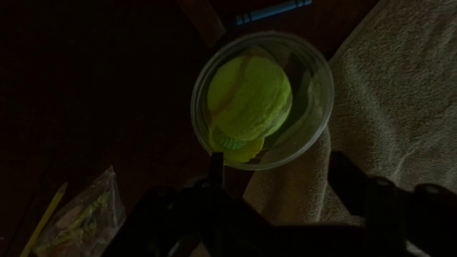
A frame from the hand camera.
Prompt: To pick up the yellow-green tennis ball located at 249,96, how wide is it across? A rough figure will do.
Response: I'd put it at 6 cm.

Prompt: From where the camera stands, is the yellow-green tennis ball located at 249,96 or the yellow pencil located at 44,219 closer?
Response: It looks like the yellow-green tennis ball is nearer.

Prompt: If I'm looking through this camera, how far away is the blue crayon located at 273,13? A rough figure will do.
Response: Somewhere near 25 cm.

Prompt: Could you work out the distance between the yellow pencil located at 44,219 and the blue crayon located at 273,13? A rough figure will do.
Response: Around 34 cm.

